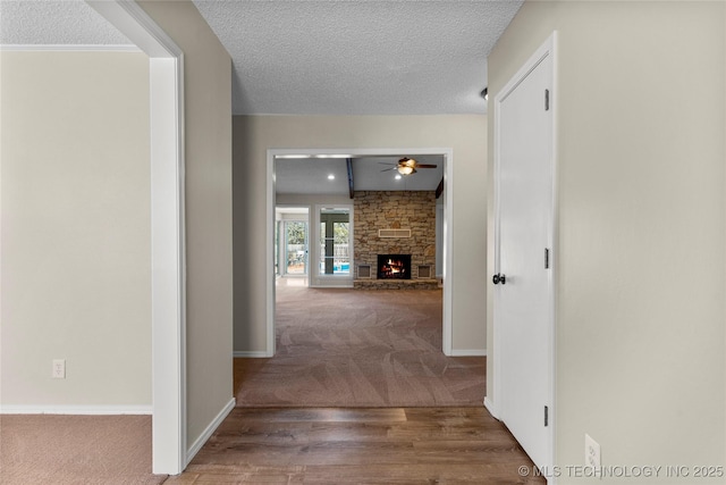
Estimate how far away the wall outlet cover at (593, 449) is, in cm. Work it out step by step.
Edge pixels: (589, 435), (589, 467)
Real size ≈ 12.1 cm
Size in the image = 467 − 435 = 32 px
Focal length ≈ 350 px
Distance from the camera = focal length × real size ÷ size in the image = 350 × 12.1 ÷ 32 = 132.3 cm
